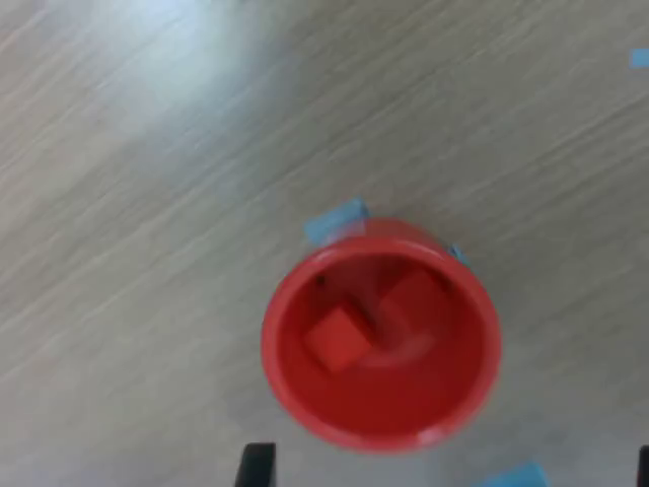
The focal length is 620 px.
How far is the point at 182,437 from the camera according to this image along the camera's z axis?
0.353 meters

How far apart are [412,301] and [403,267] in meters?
0.020

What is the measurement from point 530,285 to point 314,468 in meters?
0.158

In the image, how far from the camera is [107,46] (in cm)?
29.2

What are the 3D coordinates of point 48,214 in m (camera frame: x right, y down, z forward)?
(-0.140, -0.016, 0.319)

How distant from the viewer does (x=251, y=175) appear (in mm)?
305

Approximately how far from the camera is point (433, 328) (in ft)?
1.029

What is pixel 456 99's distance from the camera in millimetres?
287

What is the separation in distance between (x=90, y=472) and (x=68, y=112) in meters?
0.206

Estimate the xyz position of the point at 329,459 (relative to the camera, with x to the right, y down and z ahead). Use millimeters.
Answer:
(3, 120, 351)

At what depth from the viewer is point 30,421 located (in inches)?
14.05

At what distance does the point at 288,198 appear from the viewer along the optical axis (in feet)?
1.008

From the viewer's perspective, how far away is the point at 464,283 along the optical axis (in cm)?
23.5

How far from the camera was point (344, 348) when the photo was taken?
298 millimetres

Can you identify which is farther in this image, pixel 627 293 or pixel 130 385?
pixel 130 385

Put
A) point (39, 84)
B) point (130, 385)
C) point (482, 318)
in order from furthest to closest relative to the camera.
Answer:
point (130, 385), point (39, 84), point (482, 318)

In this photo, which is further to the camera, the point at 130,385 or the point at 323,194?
the point at 130,385

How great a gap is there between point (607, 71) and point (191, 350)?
0.808 ft

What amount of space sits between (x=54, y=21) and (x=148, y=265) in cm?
12.3

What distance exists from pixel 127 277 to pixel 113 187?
0.048 m

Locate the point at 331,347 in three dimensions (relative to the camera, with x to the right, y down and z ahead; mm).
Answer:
(4, 49, 298)

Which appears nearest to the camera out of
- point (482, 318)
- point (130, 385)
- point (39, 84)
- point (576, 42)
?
point (482, 318)
